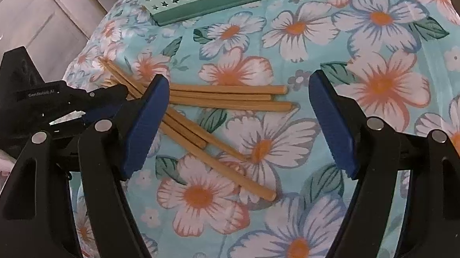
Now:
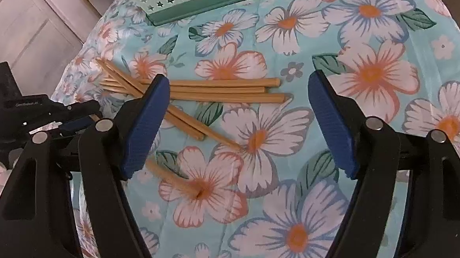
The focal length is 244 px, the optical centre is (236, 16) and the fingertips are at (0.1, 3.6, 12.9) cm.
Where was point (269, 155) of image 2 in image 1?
[273, 167]
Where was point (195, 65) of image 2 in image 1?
[199, 69]
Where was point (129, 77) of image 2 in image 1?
[131, 78]
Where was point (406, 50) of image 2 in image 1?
[418, 61]
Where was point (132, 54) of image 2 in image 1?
[135, 54]
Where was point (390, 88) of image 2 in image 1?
[400, 100]
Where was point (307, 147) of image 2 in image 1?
[312, 160]
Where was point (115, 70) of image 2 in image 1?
[118, 71]
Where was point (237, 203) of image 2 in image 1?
[238, 214]
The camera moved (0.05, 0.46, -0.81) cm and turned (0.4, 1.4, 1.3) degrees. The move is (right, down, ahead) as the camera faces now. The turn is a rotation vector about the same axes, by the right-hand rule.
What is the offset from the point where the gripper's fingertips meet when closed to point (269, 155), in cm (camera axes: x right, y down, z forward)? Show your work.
Match in image 1: (273, 167)
Lens distortion: too large to triangulate
Depth by eye ≈ 13.8 cm
Right of the camera ≈ 2.1 cm
Down from the camera ≈ 9.1 cm
From the fingertips = (right, down, depth) - fingertips = (2.1, 9.1, 13.8) - (0.1, 3.6, 12.9) = (2.0, 5.5, 0.9) cm
Is that point where the fingertips would close? no
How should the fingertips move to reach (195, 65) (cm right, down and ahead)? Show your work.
Match in image 1: (199, 69)
Lens distortion: small
Without the rotation = (199, 69) rotated by (-0.4, -1.4, -1.3) degrees = (194, 72)
Parallax in y = 72 - 65 = 7 px, too small to triangulate
Depth by eye ≈ 23.2 cm
Right of the camera ≈ -4.1 cm
Down from the camera ≈ 4.8 cm
From the fingertips = (right, down, depth) - fingertips = (-4.1, 4.8, 23.2) - (0.1, 3.6, 12.9) = (-4.2, 1.2, 10.3) cm
Is that point where the fingertips would close? no
